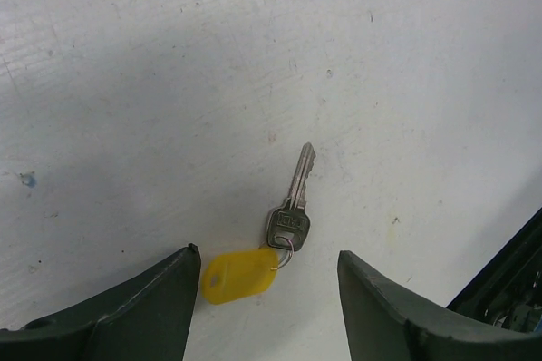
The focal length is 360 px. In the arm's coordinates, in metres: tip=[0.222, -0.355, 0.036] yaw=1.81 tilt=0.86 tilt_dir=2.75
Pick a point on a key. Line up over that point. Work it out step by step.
Key: at (289, 220)
Going straight down, the gripper lands at: (250, 248)
Error right in the picture: about 0.025 m
Error up in the picture: about 0.008 m
Picture right, in the arm's axes = (cos(yaw), sin(yaw)) = (cos(1.81), sin(1.81)) = (-0.237, 0.972)
Picture up, in the arm's axes = (-sin(yaw), cos(yaw)) = (-0.972, -0.237)
Move = error right * picture right + error up * picture up = 0.025 * (-0.237, 0.972) + 0.008 * (-0.972, -0.237) = (-0.014, 0.022) m
Goal = tip + move = (0.222, -0.355) + (-0.014, 0.022) = (0.208, -0.333) m
Distance to move = sqrt((-0.014)^2 + 0.022^2) = 0.026 m
Lined up before moving (within 0.02 m)? 0.026 >= 0.02, so no
